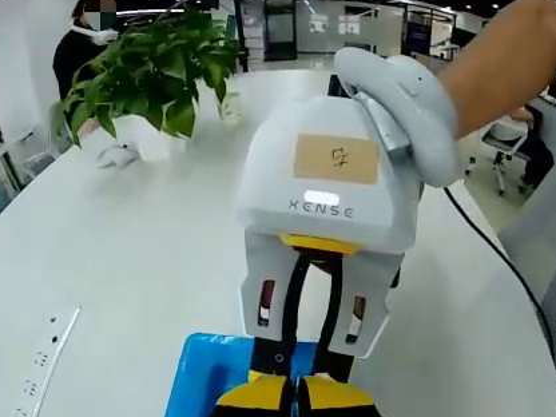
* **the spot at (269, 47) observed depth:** 5692mm
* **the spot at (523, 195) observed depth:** 1706mm
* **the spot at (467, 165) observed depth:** 2089mm
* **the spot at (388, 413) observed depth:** 173mm
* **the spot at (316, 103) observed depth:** 94mm
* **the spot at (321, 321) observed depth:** 256mm
